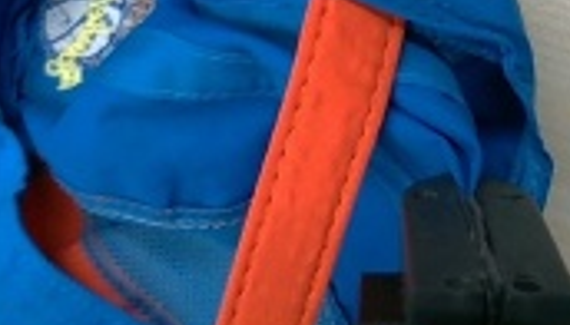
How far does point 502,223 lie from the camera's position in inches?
3.63

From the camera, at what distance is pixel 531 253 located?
8.4 centimetres

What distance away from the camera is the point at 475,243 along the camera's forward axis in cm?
8.9

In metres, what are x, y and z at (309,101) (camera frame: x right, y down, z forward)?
(0.004, -0.010, 0.121)

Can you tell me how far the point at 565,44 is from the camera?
0.161 meters

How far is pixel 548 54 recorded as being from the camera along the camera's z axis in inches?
6.42

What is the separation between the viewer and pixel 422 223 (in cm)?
9.4

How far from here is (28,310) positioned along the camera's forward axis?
0.533 ft

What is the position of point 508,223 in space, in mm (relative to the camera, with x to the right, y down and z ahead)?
(30, 8, 92)

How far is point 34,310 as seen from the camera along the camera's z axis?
0.162 metres

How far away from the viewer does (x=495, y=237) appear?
89 mm

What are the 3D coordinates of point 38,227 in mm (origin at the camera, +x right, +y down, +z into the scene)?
(-54, 15, 170)
